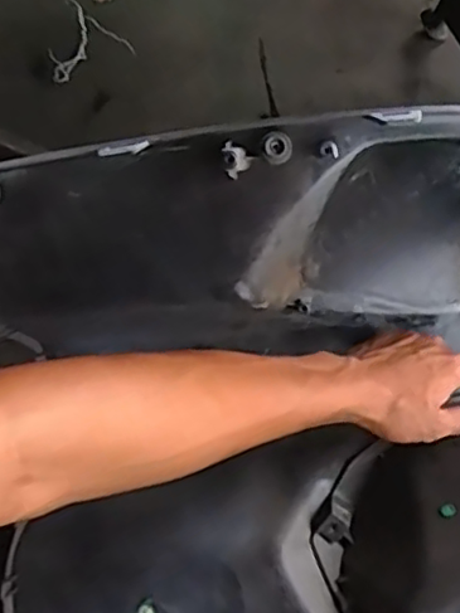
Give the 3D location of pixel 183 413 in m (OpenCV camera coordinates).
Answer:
(-0.021, 0.055, 0.388)

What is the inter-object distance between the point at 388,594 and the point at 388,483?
83 mm

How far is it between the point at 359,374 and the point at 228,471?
14.4 centimetres

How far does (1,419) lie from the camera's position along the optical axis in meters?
0.336

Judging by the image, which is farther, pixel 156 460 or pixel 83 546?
pixel 83 546

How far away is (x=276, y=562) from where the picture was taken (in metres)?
0.537

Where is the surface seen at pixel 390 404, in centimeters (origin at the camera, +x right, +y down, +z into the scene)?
(11.5, 7.0, 50.9)

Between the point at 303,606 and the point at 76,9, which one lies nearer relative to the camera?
the point at 303,606

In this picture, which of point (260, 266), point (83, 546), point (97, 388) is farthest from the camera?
point (83, 546)

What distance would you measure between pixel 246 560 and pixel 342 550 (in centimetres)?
7.3

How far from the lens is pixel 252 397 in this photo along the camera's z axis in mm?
426

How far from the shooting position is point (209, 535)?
55.6 centimetres

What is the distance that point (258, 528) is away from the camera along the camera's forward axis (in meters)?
0.548

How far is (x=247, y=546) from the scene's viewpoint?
547mm

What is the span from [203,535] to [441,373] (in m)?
0.212

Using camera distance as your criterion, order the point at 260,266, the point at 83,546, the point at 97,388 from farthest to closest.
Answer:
the point at 83,546
the point at 260,266
the point at 97,388

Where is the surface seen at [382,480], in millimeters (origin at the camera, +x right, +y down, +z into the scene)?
(121, 136, 564)

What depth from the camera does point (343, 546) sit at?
556 millimetres

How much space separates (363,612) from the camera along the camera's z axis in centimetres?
52.0

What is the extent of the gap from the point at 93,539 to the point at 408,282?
1.011ft

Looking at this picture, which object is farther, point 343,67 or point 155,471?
point 343,67

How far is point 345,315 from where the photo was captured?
0.565m

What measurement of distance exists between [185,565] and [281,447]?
0.366ft
